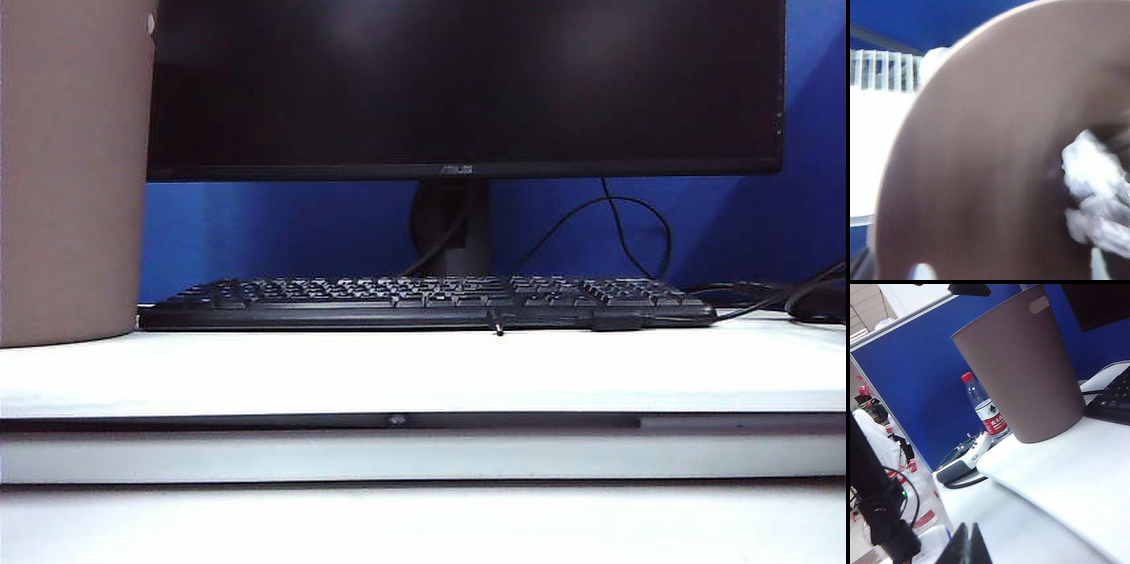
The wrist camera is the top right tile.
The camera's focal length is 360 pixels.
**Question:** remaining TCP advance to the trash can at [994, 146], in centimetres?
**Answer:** 15.2 cm

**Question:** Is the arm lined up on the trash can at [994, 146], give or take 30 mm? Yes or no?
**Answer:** No

